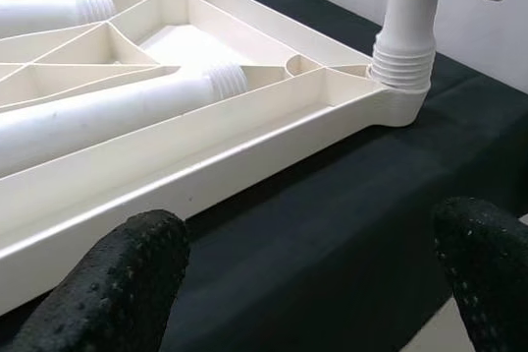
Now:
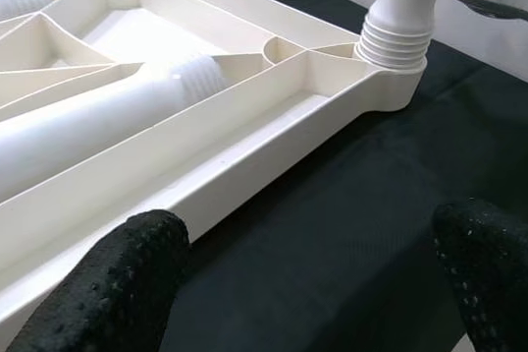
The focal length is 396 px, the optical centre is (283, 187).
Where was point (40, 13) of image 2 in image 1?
[107, 22]
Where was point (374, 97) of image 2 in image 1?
[380, 113]
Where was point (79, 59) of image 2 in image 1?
[132, 60]
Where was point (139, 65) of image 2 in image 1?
[178, 68]
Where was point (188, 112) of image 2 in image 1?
[213, 106]
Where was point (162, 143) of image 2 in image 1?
[189, 129]
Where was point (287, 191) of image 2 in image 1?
[290, 182]
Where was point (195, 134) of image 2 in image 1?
[218, 126]
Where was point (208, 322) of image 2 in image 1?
[206, 272]
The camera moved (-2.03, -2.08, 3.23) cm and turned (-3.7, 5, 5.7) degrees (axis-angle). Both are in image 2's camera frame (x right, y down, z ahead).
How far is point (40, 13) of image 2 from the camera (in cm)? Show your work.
Same point in image 1: (107, 22)
Lens distortion: small
Without the rotation = (107, 22) rotated by (3.7, -5, -5.7) degrees = (39, 4)
Shift in y = 4 − 13 = -9 px, too small to triangulate
Estimated depth ≈ 26.2 cm
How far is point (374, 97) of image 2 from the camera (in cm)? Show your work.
Same point in image 1: (380, 113)
Lens distortion: small
Without the rotation = (380, 113) rotated by (3.7, -5, -5.7) degrees = (336, 80)
Shift in x = 336 − 374 = -38 px
Pixels from centre = 336 − 283 = 53 px
Depth = (focal length × move right − pixels from centre × move ahead) ÷ shift = (396 × (-2.03) − 53 × 3.23) ÷ (-38) = (-803.88 − 171.19) ÷ (-38) = -975.07 ÷ (-38) = 25.7 cm
